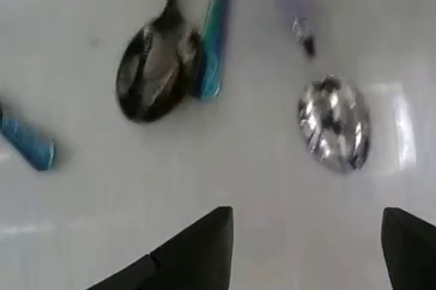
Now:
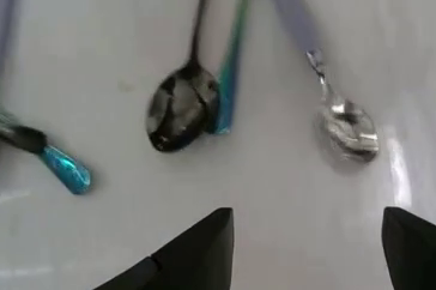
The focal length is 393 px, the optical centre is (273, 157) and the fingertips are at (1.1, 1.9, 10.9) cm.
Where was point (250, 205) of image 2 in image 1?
[239, 186]
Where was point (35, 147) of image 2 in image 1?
out of view
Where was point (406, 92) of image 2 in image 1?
[409, 48]
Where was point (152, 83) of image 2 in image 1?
[125, 36]
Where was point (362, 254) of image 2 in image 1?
[361, 243]
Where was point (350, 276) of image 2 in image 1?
[348, 267]
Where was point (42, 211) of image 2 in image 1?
[3, 189]
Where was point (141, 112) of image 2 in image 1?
[111, 72]
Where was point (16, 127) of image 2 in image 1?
out of view
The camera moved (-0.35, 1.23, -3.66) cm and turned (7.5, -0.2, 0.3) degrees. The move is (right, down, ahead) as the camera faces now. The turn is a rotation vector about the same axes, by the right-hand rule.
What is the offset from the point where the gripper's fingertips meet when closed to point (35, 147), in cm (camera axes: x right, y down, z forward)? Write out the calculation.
In image 1: out of view, so can't triangulate
Depth by eye ≈ 26.3 cm
Right of the camera ≈ -16.2 cm
Down from the camera ≈ -0.7 cm
From the fingertips = (right, down, depth) − fingertips = (-16.2, -0.7, 26.3) − (1.1, 1.9, 10.9) = (-17.3, -2.6, 15.4) cm
Between the fingers? no
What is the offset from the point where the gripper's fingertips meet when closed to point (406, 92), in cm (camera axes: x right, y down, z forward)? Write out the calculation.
In image 1: (409, 48)
Lens distortion: small
Corrected for the turn = (409, 48) rotated by (-7.5, 0.2, -0.3) degrees = (406, 101)
Shift in y = 101 − 92 = 9 px, too small to triangulate
Depth by eye ≈ 25.0 cm
Right of the camera = (x − centre x) × depth / focal length = (406 − 273) × 25.0 / 393 = 8.5 cm
Down from the camera = (y − centre y) × depth / focal length = (92 − 157) × 25.0 / 393 = -4.1 cm
From the fingertips = (right, down, depth) − fingertips = (8.5, -4.1, 25.0) − (1.1, 1.9, 10.9) = (7.4, -6.0, 14.1) cm
Between the fingers? no
